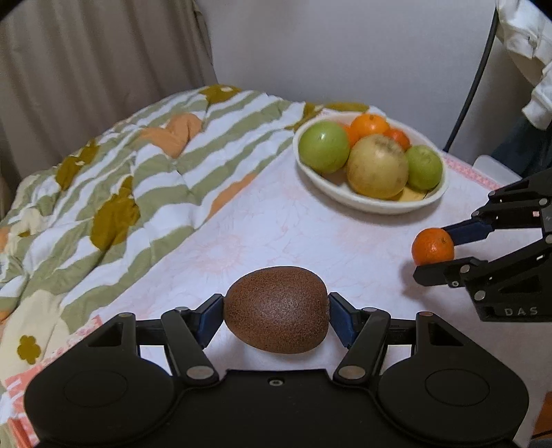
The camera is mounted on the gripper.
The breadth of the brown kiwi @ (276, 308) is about 58 millimeters.
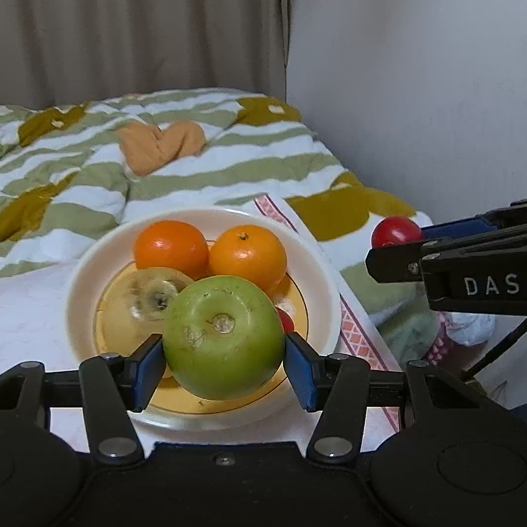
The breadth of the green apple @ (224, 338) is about 46 millimeters.
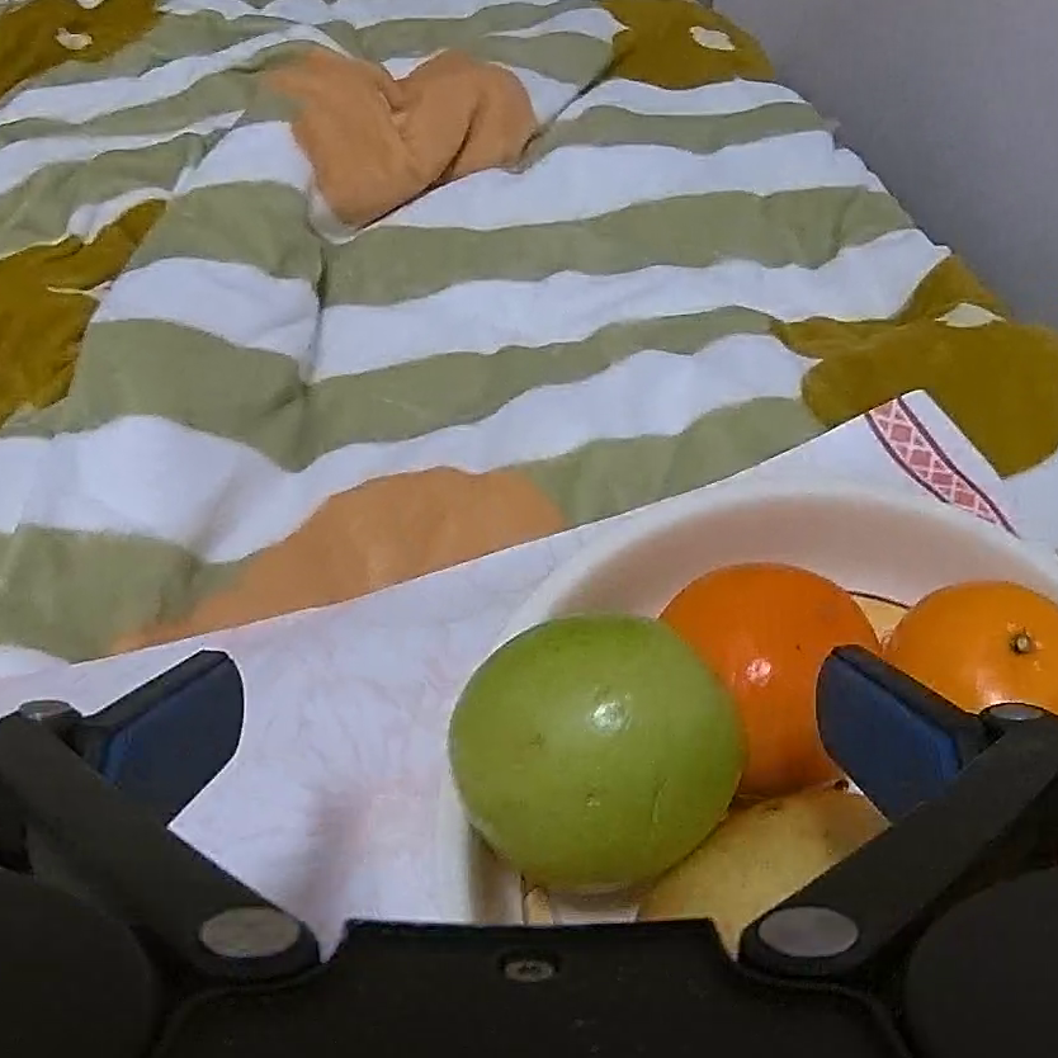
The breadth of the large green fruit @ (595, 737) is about 52 millimeters.
